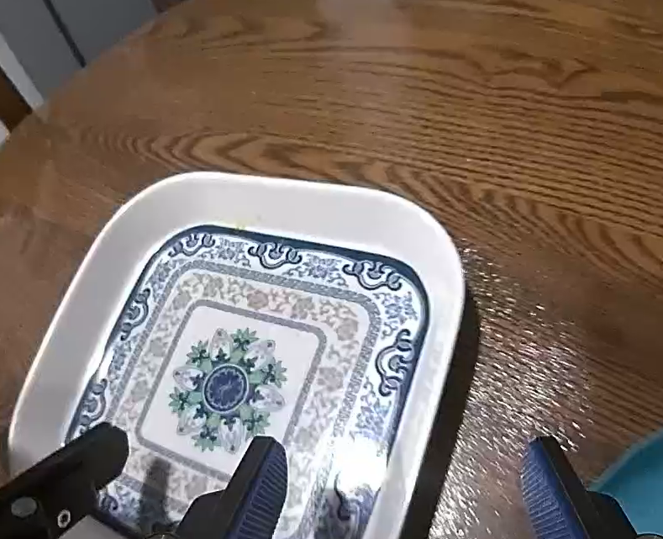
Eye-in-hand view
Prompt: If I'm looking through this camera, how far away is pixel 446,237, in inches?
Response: about 6.3 inches

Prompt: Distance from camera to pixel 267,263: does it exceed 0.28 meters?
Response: no

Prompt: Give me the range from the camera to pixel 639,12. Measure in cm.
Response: about 25.2 centimeters

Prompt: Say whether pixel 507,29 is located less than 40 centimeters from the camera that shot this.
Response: yes

